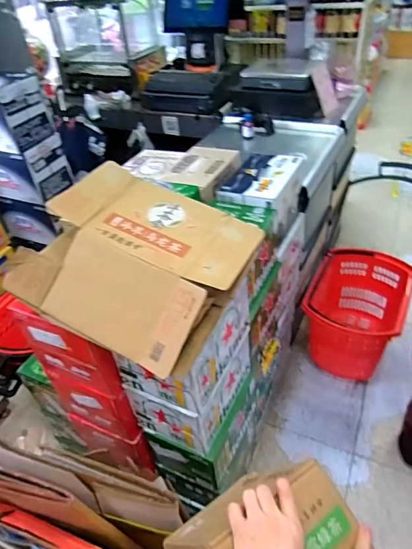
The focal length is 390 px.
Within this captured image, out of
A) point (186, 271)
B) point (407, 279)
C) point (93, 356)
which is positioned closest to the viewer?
point (186, 271)

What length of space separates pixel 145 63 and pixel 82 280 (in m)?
2.176

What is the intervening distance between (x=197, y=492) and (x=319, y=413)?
0.760 m

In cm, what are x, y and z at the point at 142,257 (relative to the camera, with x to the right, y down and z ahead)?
(-12.2, -3.2, 75.6)

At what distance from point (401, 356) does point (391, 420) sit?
0.939 ft

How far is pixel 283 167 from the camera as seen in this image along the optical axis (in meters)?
1.253

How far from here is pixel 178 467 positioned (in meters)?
1.073

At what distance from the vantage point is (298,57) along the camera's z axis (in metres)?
2.206

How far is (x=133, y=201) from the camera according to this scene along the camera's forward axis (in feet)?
2.840

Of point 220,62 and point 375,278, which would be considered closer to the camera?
point 375,278

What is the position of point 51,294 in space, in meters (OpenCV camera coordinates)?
(-0.302, 0.040, 0.772)

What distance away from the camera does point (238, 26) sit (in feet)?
7.826

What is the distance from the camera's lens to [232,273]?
0.742 metres

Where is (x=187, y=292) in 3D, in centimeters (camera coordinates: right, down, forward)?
(-3.3, 3.1, 69.6)

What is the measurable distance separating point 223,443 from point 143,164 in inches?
39.61

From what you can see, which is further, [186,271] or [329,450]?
[329,450]

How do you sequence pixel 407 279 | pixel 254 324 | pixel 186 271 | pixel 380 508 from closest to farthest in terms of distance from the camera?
1. pixel 186 271
2. pixel 254 324
3. pixel 380 508
4. pixel 407 279

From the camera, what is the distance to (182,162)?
1.389 meters

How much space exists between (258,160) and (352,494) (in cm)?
123.8

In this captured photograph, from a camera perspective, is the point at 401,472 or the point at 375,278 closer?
the point at 401,472

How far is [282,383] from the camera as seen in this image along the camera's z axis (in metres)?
1.789

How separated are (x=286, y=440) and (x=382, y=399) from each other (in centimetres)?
49.3

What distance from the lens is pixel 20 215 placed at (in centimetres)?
225.2
